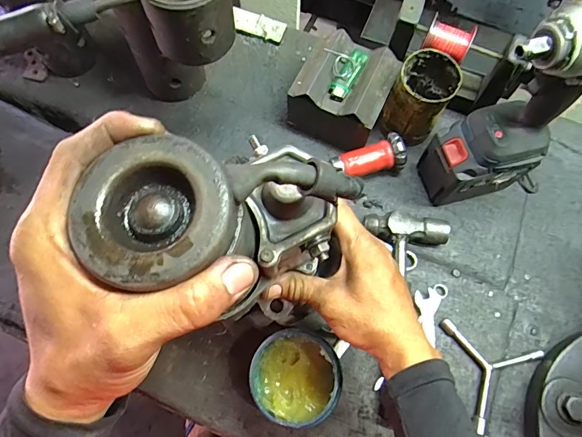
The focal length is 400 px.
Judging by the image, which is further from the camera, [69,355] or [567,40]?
[567,40]

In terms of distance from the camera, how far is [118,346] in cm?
16.9

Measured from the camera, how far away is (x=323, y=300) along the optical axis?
0.319 meters

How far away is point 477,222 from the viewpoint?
0.545 m

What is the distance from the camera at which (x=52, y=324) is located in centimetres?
18.2

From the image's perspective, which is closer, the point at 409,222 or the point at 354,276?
the point at 354,276

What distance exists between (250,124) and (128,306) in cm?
45.7

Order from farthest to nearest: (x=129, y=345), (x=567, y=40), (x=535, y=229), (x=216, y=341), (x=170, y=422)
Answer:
(x=170, y=422) > (x=535, y=229) > (x=216, y=341) > (x=567, y=40) > (x=129, y=345)

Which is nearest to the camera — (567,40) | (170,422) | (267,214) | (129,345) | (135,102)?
(129,345)

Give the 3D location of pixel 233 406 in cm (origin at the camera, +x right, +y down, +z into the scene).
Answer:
(-6.8, 22.1, 46.9)

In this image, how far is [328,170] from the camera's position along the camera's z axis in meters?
0.201

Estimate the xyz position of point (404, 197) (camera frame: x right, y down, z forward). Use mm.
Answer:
(158, -30, 555)

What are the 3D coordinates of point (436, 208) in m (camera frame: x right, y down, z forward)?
(0.201, -0.014, 0.551)

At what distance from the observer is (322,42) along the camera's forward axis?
54.2 cm

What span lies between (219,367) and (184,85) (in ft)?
1.285

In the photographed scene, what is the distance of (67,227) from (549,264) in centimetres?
56.9

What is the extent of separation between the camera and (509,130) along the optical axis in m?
0.436

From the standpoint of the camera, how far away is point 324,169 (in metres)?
0.199

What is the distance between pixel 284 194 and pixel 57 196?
0.118 m

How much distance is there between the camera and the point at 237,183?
0.191 m

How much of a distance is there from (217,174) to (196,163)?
0.038 feet

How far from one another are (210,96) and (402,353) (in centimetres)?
47.0

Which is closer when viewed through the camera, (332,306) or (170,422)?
(332,306)
